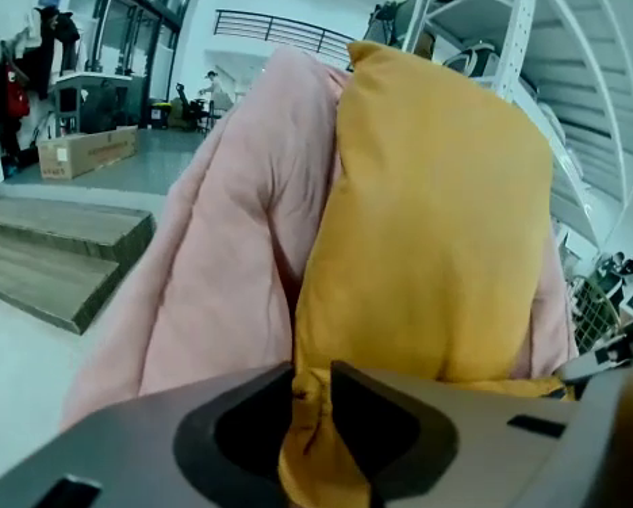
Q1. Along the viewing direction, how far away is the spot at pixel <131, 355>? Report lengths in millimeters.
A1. approx. 82 mm

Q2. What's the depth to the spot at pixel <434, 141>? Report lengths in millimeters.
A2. approx. 165 mm

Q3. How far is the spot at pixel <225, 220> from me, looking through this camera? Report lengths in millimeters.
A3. approx. 157 mm

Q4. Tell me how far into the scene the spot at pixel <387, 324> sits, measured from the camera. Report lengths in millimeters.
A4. approx. 178 mm

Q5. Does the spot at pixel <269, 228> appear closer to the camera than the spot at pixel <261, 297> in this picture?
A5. no

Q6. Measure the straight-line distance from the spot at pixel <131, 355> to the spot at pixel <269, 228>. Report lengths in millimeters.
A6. approx. 163 mm

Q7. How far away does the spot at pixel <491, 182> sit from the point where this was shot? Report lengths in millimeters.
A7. approx. 168 mm

